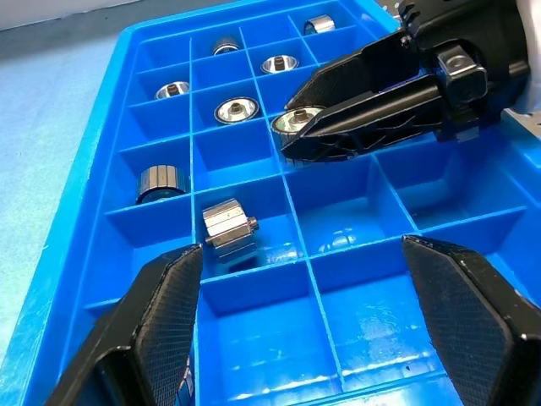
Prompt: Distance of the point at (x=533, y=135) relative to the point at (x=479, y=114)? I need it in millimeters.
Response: 31

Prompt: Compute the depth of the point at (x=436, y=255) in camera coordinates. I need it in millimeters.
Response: 85

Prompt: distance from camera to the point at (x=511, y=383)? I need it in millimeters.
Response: 61

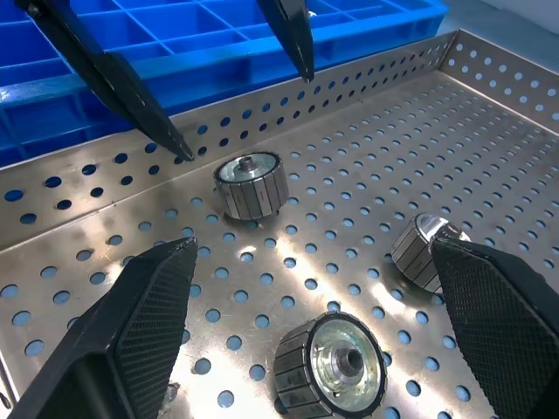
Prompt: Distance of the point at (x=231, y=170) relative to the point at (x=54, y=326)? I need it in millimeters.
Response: 106

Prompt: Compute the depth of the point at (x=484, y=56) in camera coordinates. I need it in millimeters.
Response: 335

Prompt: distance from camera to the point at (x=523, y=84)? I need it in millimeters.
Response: 322

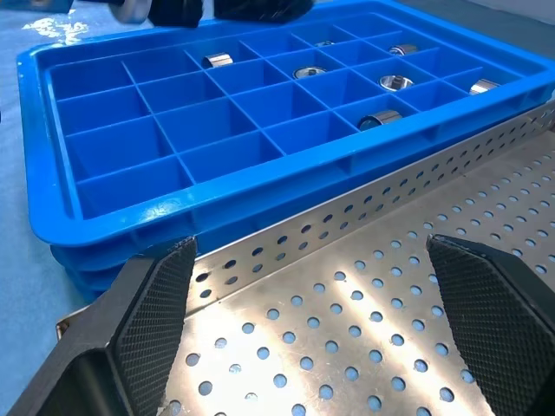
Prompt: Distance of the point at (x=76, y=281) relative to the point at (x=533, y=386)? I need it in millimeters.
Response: 174

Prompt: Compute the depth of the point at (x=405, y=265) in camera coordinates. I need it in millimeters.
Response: 210

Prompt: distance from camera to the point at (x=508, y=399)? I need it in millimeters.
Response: 69

